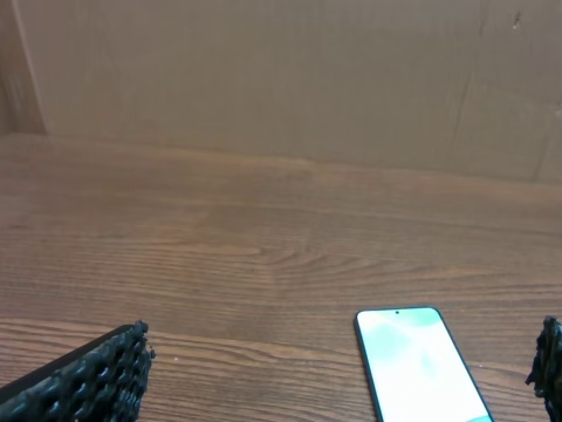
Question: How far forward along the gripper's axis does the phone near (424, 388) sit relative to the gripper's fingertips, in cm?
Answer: Around 11.4 centimeters forward.

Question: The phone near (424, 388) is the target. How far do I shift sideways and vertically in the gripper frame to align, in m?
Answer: The gripper should go 0.067 meters to the right and 0.156 meters down.

